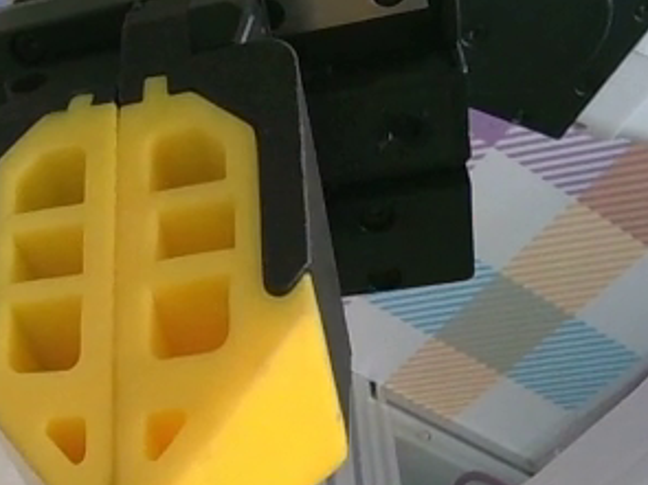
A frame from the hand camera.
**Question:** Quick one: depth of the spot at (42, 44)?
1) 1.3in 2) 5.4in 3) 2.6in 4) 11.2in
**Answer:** 2)

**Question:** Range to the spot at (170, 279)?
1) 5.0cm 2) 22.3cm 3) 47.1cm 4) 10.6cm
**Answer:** 4)

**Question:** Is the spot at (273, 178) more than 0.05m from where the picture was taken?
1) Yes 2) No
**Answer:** 1)

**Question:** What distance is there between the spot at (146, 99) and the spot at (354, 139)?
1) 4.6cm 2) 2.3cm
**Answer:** 1)

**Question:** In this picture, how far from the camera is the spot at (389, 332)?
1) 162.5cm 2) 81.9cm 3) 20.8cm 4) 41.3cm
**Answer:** 2)

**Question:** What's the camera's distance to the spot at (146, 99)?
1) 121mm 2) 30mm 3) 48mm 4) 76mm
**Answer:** 1)

